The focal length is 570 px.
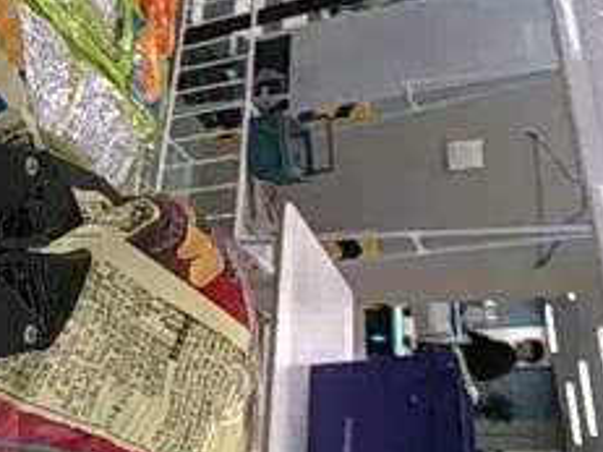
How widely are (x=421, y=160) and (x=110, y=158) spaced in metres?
2.020

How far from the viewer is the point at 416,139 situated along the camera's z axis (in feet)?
7.718

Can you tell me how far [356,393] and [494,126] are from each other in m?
1.450

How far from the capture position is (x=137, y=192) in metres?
0.436

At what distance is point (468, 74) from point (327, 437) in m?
1.810

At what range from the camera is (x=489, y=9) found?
2601mm

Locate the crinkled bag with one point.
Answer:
(147, 354)

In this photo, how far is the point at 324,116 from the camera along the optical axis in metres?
2.473

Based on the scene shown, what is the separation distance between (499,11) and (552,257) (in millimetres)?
1108

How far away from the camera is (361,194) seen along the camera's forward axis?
91.70 inches

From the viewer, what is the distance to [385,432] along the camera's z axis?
1.133 m

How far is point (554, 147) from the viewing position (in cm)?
215.2

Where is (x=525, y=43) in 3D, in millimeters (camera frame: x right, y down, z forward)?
(942, -769, 2450)

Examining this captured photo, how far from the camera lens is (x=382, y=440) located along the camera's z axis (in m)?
1.128

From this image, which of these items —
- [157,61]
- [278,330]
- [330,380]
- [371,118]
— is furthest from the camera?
[371,118]

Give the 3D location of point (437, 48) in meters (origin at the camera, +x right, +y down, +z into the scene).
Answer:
(0.603, -0.794, 2.592)

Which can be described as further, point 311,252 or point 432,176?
point 432,176
